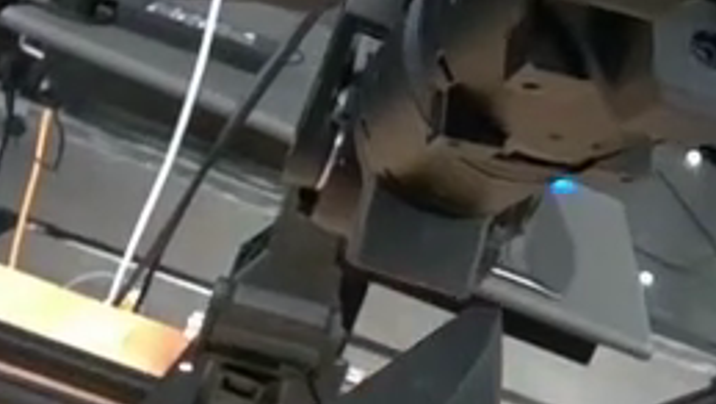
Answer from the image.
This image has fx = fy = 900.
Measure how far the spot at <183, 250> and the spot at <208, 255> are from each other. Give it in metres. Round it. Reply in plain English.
In the real scene, the spot at <183, 250> and the spot at <208, 255> are separated by 0.08 m, point to point.
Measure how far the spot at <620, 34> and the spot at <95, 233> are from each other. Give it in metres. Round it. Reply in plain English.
In the real scene, the spot at <620, 34> and the spot at <95, 233> are separated by 2.79 m, point to point.
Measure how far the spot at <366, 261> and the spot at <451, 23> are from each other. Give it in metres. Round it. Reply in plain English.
In the real scene, the spot at <366, 261> and the spot at <451, 23> are separated by 0.09 m, point to point.
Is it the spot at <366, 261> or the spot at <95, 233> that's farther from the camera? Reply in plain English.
Of the spot at <366, 261> and the spot at <95, 233>, the one farther from the camera is the spot at <95, 233>.
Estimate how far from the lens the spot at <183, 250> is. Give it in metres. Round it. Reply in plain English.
The spot at <183, 250> appears at a camera distance of 2.90 m.
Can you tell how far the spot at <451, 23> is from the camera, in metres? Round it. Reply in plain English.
In camera coordinates, the spot at <451, 23> has a depth of 0.17 m.
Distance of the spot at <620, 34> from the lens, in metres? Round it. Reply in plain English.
From where the picture was taken, the spot at <620, 34> is about 0.14 m away.
